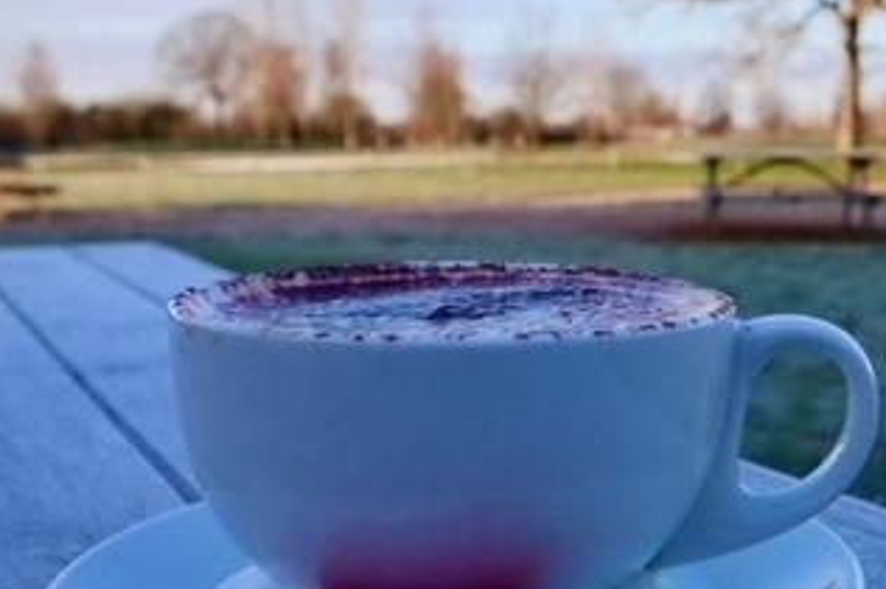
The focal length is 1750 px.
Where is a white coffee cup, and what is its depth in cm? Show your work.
Position in the image: (494, 450)
Edges: (192, 450), (870, 450)
Span in the image = 870 - 192 = 678 px
Physical span ≈ 12.8 cm
Distance = focal length · physical span / span in the image = 1750 · 12.8 / 678 = 33.0 cm
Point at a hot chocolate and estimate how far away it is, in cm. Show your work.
Position in the image: (452, 304)
Edges: (172, 304), (727, 304)
Span in the image = 727 - 172 = 555 px
Physical span ≈ 11.8 cm
Distance = focal length · physical span / span in the image = 1750 · 11.8 / 555 = 37.2 cm
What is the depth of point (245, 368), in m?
0.326
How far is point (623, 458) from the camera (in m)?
0.332
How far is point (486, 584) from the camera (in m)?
0.337
